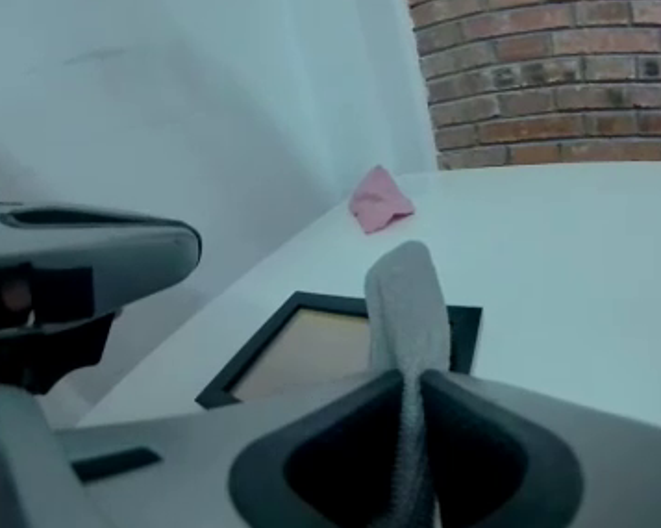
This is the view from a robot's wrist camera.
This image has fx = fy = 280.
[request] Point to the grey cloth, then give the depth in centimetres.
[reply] 406,317, 12cm
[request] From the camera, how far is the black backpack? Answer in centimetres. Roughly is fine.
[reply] I can't spot any black backpack.
